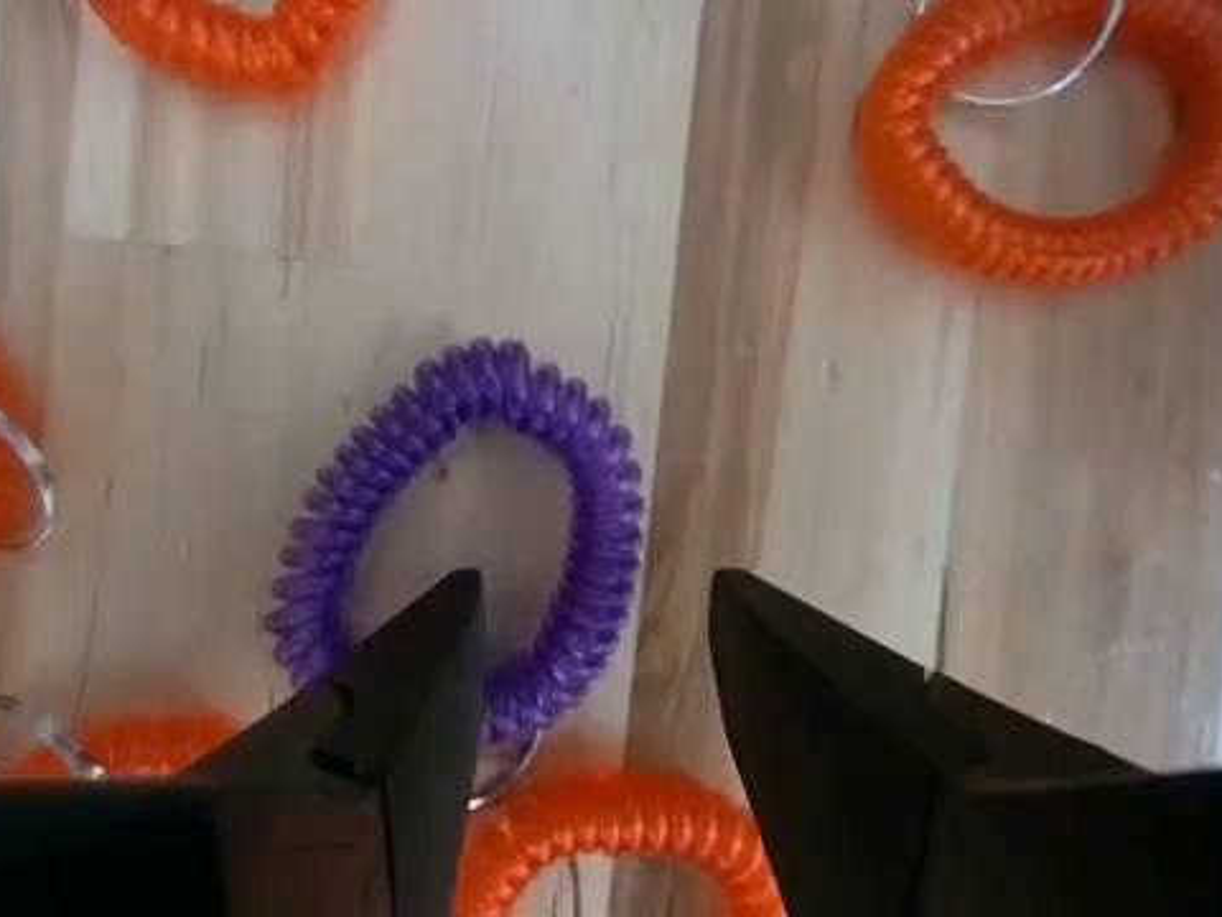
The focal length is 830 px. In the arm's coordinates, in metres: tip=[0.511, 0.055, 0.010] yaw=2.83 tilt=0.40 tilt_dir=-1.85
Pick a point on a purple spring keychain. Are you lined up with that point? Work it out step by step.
Purple spring keychain: at (479, 383)
Going straight down, the gripper lands at: (608, 595)
Gap right in the picture ≈ -0.018 m
Gap up in the picture ≈ 0.030 m
Picture right, in the arm's axes = (cos(yaw), sin(yaw)) = (cos(2.83), sin(2.83)) = (-0.952, 0.307)
Picture up, in the arm's axes = (-sin(yaw), cos(yaw)) = (-0.307, -0.952)
Move = gap right × picture right + gap up × picture up = -0.018 × (-0.952, 0.307) + 0.030 × (-0.307, -0.952) = (0.008, -0.034) m
Target = tip + move = (0.511, 0.055) + (0.008, -0.034) = (0.519, 0.021) m
Distance to move = √(0.008² + (-0.034)²) = 0.035 m
Lined up (within 0.02 m)? 0.035 ≥ 0.02, so no
